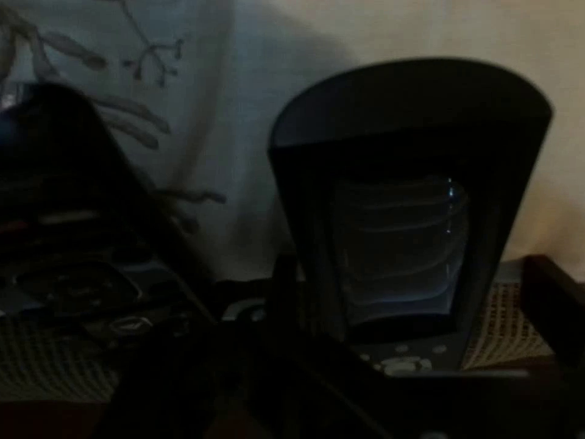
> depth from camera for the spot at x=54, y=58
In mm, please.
122 millimetres
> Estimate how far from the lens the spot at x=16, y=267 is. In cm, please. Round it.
11 centimetres
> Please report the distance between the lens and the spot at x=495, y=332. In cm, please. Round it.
20 centimetres
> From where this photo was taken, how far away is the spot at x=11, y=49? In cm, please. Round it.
12 centimetres
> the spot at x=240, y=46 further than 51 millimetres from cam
yep
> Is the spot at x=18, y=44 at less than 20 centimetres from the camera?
yep
